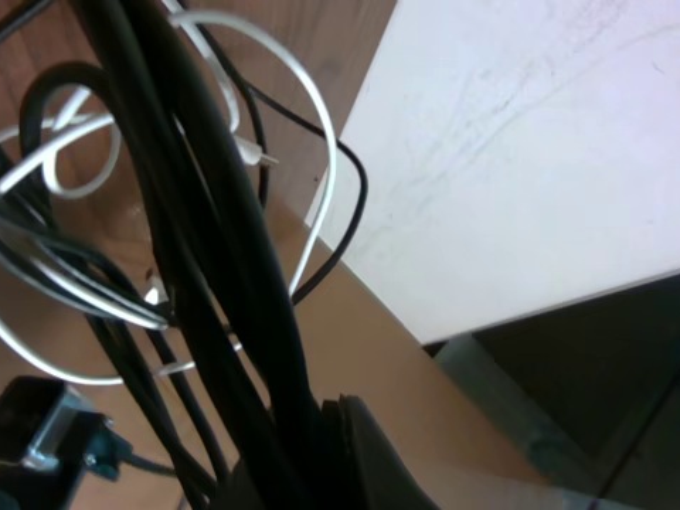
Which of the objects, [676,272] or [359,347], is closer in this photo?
[676,272]

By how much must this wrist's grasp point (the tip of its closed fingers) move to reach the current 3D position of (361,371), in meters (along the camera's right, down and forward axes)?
(0.048, 0.193, 0.800)

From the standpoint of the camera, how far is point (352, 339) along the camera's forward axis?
2.990 ft

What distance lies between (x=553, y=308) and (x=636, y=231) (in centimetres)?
17.9

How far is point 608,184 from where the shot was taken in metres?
0.42

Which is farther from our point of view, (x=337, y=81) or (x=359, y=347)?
(x=359, y=347)

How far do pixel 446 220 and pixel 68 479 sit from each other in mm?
511

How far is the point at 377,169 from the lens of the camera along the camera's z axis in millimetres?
654

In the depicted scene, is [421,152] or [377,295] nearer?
[421,152]

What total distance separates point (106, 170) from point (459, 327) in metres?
0.64

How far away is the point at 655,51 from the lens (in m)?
0.32

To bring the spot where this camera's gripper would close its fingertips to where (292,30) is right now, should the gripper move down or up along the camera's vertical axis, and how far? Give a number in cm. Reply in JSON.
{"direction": "up", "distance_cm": 20.0}

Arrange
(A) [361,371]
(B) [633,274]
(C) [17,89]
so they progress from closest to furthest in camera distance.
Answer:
(C) [17,89]
(B) [633,274]
(A) [361,371]

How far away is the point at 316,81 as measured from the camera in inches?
17.65

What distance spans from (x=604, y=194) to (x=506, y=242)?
0.15m

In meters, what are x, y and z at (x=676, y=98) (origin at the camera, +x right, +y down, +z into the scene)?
(0.237, -0.110, 0.334)

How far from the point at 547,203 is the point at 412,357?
52.1 cm

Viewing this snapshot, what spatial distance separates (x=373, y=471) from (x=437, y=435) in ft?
2.94

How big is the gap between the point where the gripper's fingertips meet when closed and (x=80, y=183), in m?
0.27

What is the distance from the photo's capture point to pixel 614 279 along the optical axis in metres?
0.48

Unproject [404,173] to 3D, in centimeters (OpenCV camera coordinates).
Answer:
(8.5, -10.8, 61.8)

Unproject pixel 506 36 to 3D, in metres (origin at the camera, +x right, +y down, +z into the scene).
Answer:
(0.138, -0.183, 0.389)

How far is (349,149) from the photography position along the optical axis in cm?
66.1

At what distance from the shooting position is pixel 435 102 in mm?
494

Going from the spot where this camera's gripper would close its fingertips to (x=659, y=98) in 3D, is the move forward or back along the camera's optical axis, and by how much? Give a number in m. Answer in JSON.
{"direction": "forward", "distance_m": 0.246}

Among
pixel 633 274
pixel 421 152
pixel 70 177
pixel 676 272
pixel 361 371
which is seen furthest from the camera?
pixel 361 371

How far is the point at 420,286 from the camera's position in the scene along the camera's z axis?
79.8 cm
